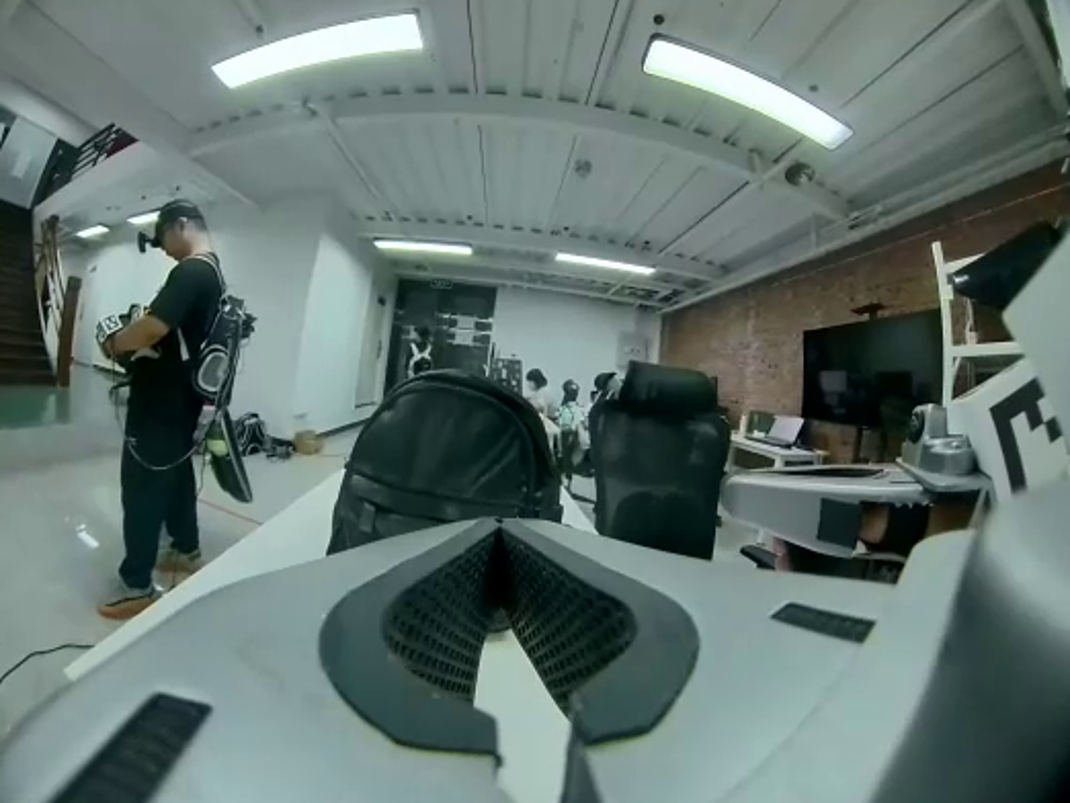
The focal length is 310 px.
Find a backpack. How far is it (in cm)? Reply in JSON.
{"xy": [443, 459], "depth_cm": 35.4}
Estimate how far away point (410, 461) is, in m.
0.350
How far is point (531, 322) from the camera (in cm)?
472.8
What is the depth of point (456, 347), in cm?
475.9
